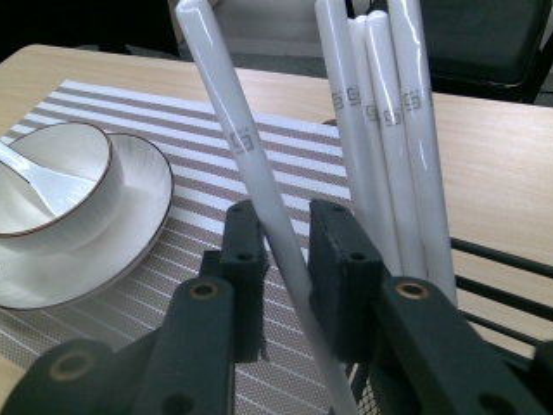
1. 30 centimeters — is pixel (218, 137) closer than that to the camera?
No
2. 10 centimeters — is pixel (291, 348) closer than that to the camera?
No
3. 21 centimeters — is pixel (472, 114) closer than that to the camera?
No
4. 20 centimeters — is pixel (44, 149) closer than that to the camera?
No
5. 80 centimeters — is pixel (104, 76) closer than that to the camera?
Yes
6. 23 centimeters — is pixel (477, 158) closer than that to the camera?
No
